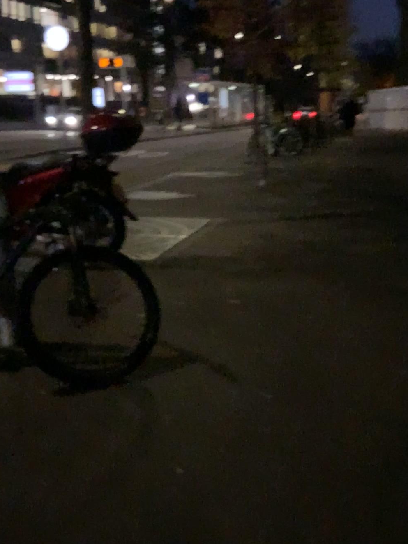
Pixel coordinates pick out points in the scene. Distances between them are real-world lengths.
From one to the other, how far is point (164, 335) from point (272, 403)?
1016 mm

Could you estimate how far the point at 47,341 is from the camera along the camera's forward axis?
363cm

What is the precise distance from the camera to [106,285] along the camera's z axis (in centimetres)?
422

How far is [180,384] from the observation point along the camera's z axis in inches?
122

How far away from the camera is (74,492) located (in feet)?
7.49

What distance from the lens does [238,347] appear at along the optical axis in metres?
3.52

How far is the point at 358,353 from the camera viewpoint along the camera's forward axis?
3395 mm

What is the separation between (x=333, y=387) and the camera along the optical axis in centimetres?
302

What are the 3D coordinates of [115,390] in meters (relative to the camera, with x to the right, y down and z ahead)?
(-0.40, 0.54, 3.04)

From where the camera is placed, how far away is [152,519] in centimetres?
213

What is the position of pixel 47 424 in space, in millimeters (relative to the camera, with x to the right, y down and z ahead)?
(-633, 618, 2745)

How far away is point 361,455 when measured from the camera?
2.46m

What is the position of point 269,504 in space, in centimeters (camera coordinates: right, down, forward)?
(22, 76, 219)
